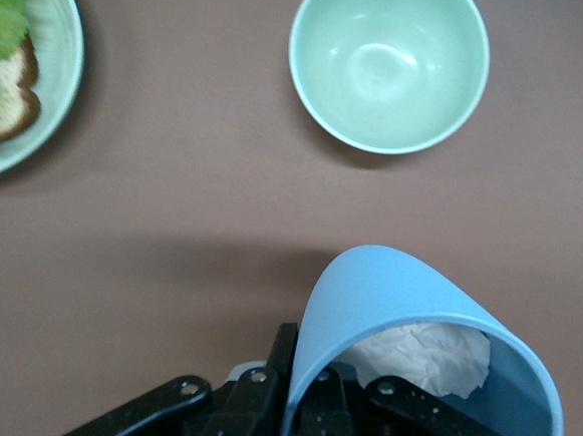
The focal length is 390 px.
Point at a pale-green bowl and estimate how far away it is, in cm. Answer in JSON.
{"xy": [391, 59], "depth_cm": 30.1}
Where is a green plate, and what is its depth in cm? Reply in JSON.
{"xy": [52, 10], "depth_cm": 28.3}
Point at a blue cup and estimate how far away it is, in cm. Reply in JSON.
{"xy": [375, 288], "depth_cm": 13.5}
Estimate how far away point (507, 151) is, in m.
0.322
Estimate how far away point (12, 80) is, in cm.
27.1
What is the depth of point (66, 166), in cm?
29.3
